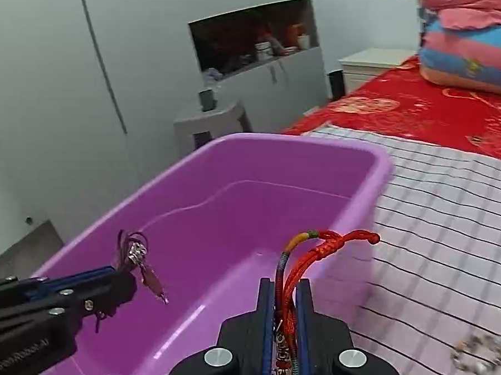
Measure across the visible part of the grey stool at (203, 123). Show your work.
Real span ≈ 32.8 cm
Edge pixels: (175, 134), (244, 109)
Span in pixels = √((244 − 175)² + (134 − 109)²) = 73 px
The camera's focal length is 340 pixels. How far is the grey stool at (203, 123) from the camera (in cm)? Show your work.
Depth = focal length × real span / span in pixels = 340 × 32.8 / 73 = 152.8 cm
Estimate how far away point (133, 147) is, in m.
1.57
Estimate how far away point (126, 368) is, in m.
0.37
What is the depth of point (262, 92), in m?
2.06
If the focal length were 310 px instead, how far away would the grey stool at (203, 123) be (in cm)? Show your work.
Depth = focal length × real span / span in pixels = 310 × 32.8 / 73 = 139.3 cm
